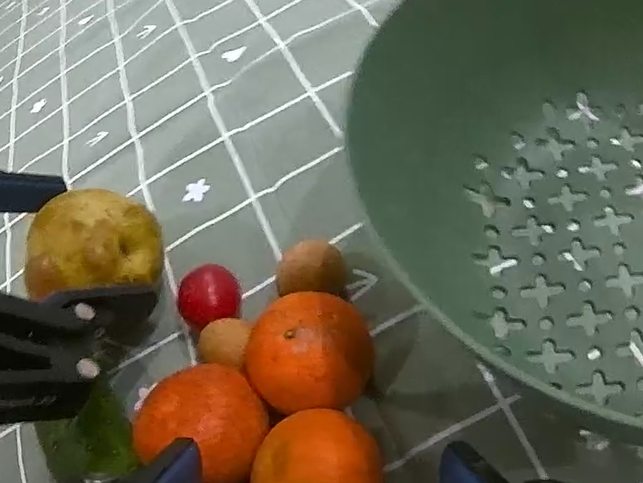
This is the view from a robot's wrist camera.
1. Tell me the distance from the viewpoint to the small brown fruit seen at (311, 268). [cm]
22.4 cm
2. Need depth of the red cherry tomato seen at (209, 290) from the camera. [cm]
23.7 cm
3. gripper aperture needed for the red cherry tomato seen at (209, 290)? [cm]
2.6 cm
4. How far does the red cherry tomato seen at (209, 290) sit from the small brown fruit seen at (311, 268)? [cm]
4.2 cm
